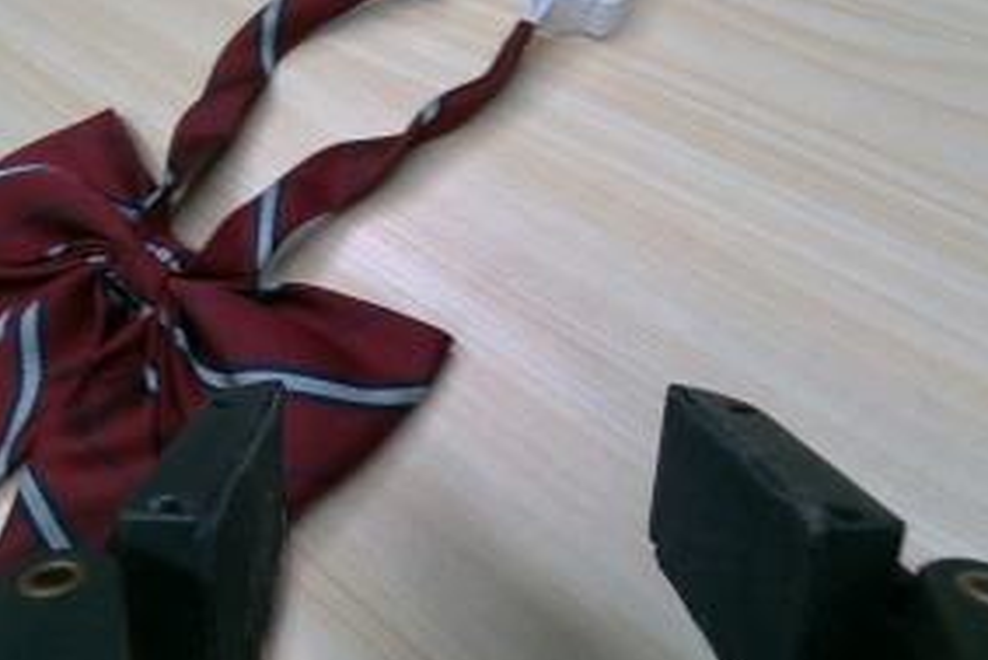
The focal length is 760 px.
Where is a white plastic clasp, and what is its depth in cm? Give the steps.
Pixel: (584, 1)
Edges: (528, 0), (626, 0)
Size in the image = 626 - 528 = 98 px
True size ≈ 2.5 cm
Depth = focal length × true size / size in the image = 760 × 2.5 / 98 = 19.4 cm
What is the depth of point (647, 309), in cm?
16.5
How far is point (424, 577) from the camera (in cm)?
14.9
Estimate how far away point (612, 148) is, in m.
0.184
